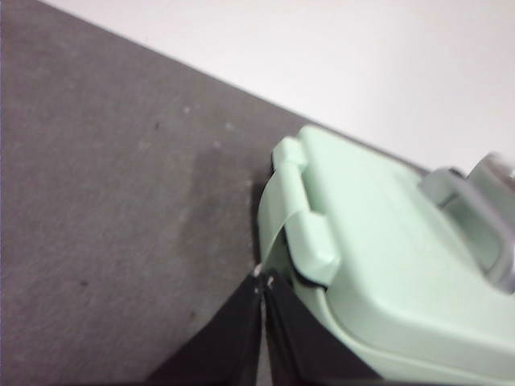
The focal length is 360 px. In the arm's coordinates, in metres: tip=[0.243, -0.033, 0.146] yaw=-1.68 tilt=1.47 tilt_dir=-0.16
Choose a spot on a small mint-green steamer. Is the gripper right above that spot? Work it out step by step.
Small mint-green steamer: at (396, 281)
Where the gripper would land: below the picture
Gap right in the picture ≈ 0.104 m
Gap up in the picture ≈ 0.084 m
Picture right, in the arm's axes = (cos(yaw), sin(yaw)) = (cos(-1.68), sin(-1.68)) = (-0.109, -0.994)
Picture up, in the arm's axes = (-sin(yaw), cos(yaw)) = (0.994, -0.109)
Move = gap right × picture right + gap up × picture up = 0.104 × (-0.109, -0.994) + 0.084 × (0.994, -0.109) = (0.072, -0.113) m
New position = tip + move = (0.243, -0.033) + (0.072, -0.113) = (0.315, -0.146) m
Length of the move = √(0.072² + (-0.113)²) = 0.134 m
Lined up (within 0.02 m)? 0.134 ≥ 0.02, so no
